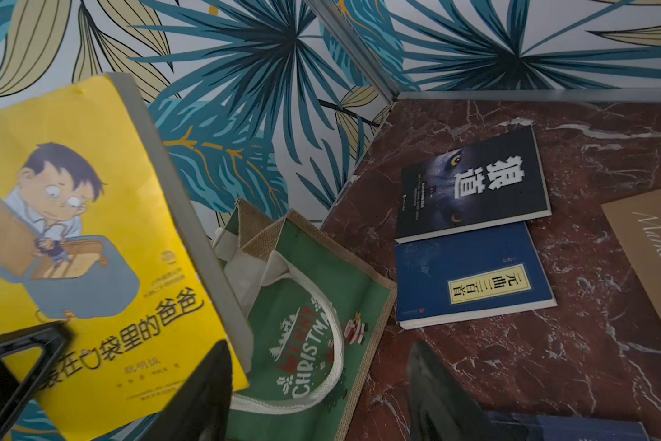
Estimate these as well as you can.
width (the navy book seen at x=470, y=275): 10.8 cm
max dimension of the navy book seen at x=470, y=275: 18.2 cm
depth at the white handle: 34.6 cm
depth to the yellow book seen at x=43, y=209: 18.1 cm
3D distance between the white handle seen at x=281, y=269 and the yellow book seen at x=43, y=209: 21.9 cm
